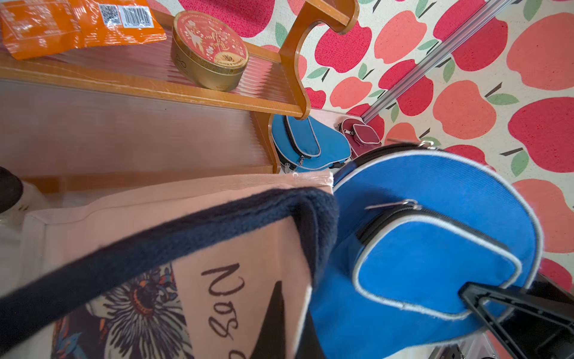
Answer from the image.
Between pixel column 46, row 185 and pixel column 465, row 45, which is at greater depth?
Pixel column 465, row 45.
Do you think pixel column 480, row 313 or pixel column 268, row 129 is closer to the camera?
Pixel column 480, row 313.
As seen in the photo, which lies farther from the camera: pixel column 410, row 126 or pixel column 518, row 237?
Pixel column 410, row 126.
Pixel column 363, row 57: less than 130 centimetres from camera?
Yes.
